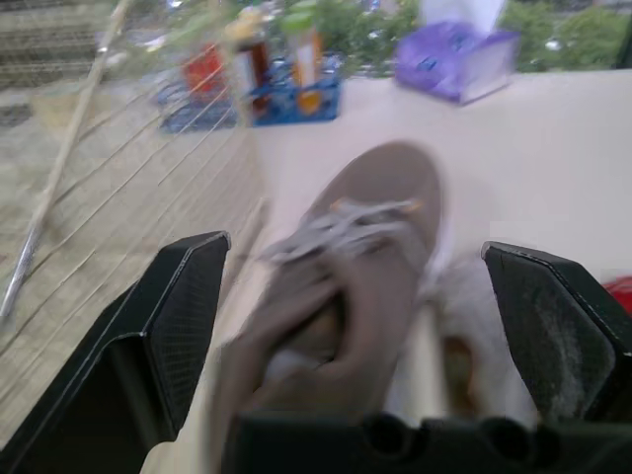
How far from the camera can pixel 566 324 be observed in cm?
6.9

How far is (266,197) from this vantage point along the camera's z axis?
34.3 cm

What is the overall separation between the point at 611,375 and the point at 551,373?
0.55 inches

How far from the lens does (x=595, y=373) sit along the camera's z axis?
6.2 centimetres

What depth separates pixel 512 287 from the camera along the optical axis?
0.289 ft

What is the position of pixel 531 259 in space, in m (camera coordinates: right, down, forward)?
(0.047, 0.005, 0.082)

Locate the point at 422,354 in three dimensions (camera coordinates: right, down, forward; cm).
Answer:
(5.2, 5.8, 18.9)

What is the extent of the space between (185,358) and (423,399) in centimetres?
13.6

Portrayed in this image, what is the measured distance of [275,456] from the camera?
0.046 m

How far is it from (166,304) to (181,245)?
0.076 ft

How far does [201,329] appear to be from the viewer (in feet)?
0.264

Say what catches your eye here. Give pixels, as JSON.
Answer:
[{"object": "small white shoe", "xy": [464, 341]}]

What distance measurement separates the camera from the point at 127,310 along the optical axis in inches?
2.54

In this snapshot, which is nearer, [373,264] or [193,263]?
[193,263]

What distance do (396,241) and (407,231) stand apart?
0.011 metres

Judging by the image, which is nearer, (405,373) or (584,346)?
(584,346)

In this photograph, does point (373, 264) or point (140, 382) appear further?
point (373, 264)

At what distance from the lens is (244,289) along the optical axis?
0.247 m
